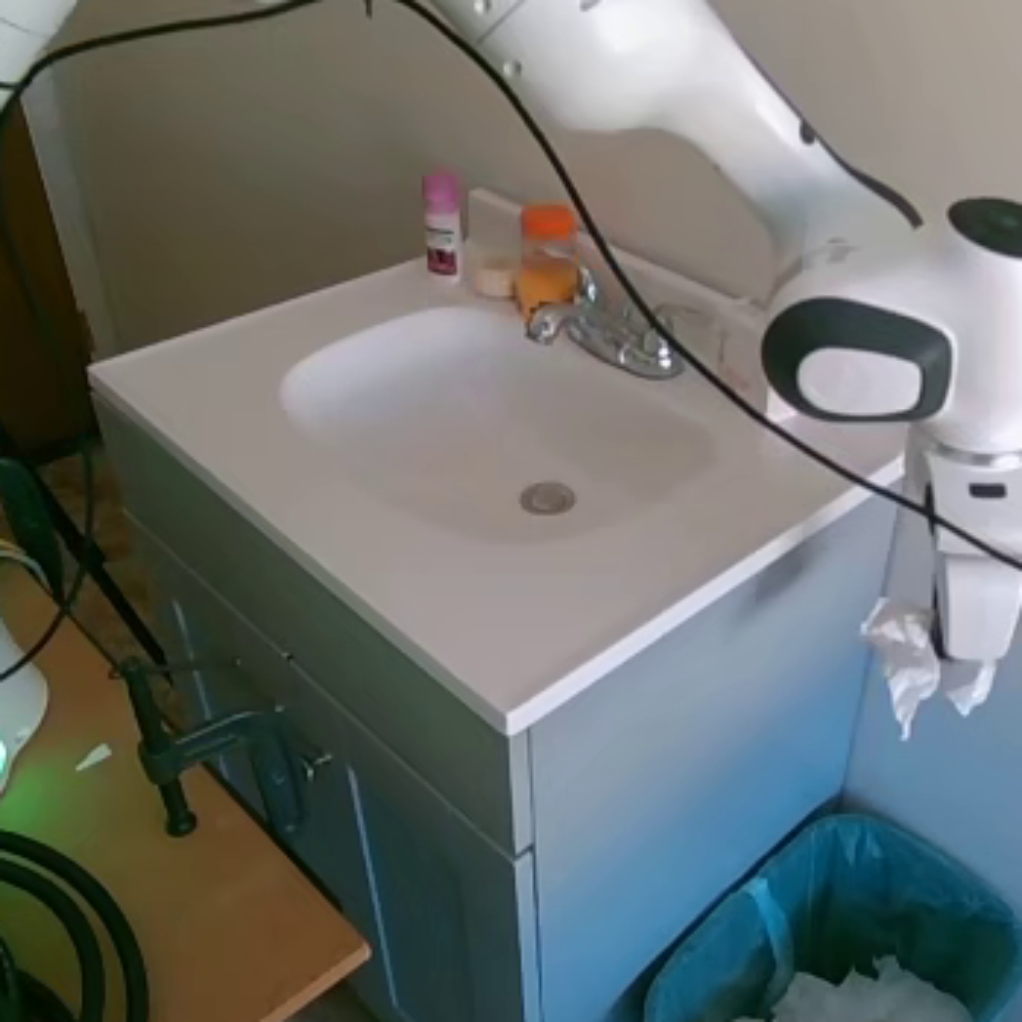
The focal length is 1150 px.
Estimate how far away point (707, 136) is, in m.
0.678
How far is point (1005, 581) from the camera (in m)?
0.675
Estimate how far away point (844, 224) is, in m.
0.698
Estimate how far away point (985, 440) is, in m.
0.674
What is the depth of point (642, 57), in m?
0.546
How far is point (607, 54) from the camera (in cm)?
54.0
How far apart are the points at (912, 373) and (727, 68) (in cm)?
19.7
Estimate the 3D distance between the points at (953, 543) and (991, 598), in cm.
4.3
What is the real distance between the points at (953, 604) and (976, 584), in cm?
1.9
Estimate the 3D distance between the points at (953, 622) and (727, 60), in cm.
35.0
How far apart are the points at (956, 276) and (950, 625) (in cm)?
21.0
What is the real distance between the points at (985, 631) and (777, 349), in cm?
21.3
